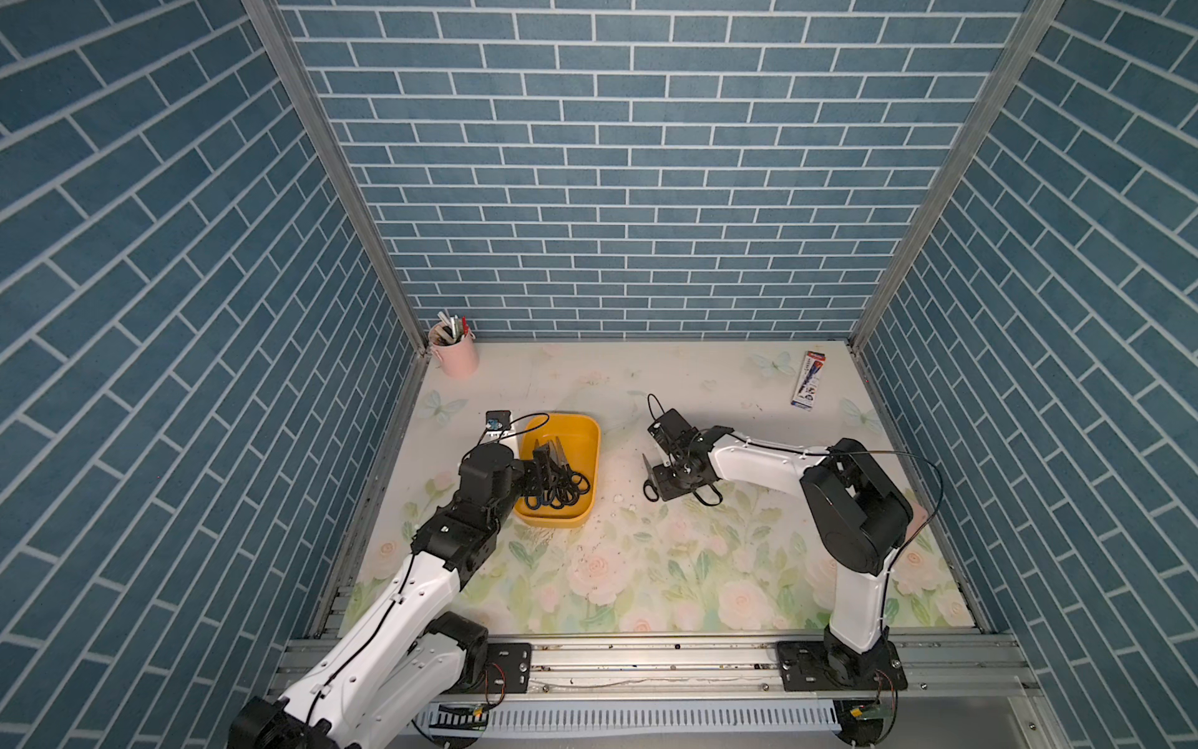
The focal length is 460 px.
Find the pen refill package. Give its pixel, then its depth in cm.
(804, 396), 110.4 cm
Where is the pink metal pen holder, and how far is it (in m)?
(462, 359), 1.102 m
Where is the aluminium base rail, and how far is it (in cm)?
(645, 669), 76.6 cm
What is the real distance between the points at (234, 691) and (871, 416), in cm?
128.6
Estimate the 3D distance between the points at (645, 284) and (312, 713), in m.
0.955
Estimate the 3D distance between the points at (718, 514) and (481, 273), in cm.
77.1
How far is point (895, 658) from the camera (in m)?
0.759
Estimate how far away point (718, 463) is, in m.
0.677
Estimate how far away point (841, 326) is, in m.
1.252
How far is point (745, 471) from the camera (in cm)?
63.6
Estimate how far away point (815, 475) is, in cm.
52.4
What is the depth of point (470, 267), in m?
1.093
